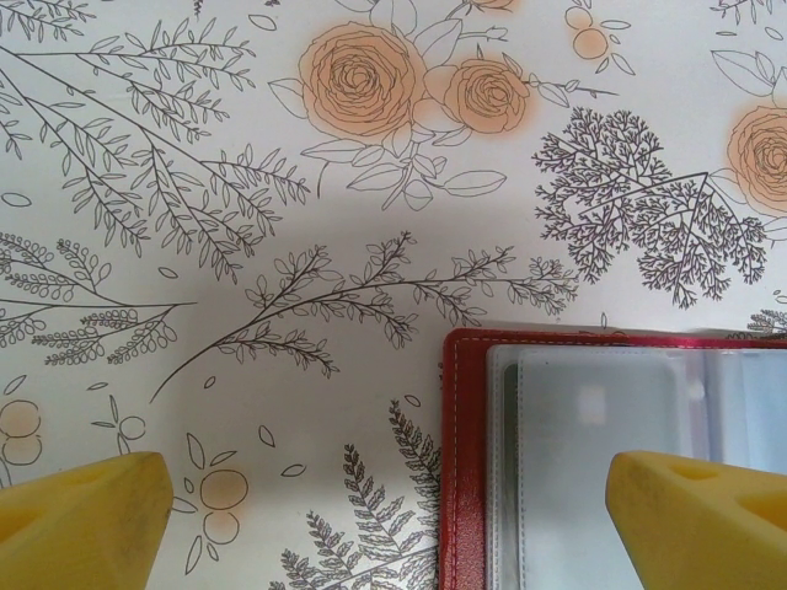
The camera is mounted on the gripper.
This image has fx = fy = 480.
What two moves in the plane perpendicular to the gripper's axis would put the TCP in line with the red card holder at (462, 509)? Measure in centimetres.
1.7 right, 4.3 down
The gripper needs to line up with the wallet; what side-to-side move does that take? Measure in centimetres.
4.2 right
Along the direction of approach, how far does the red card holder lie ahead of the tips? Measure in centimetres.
2.7
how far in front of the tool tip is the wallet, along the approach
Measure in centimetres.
4.6
